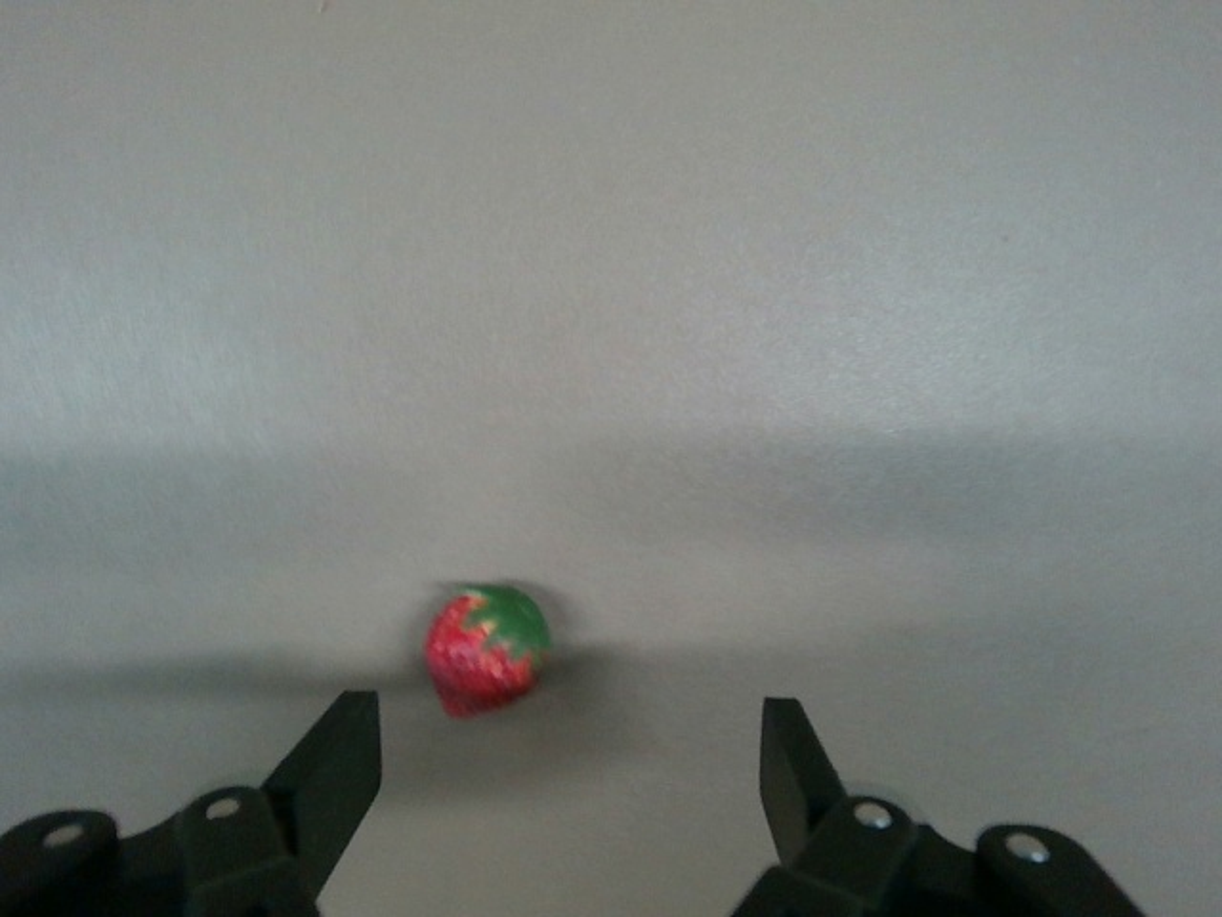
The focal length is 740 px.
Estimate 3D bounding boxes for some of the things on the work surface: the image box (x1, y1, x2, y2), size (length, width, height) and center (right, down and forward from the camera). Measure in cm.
- red strawberry: [424, 586, 550, 716]; [3.2, 3.1, 1.6]; [-3.3, 5.0, 19.9] cm

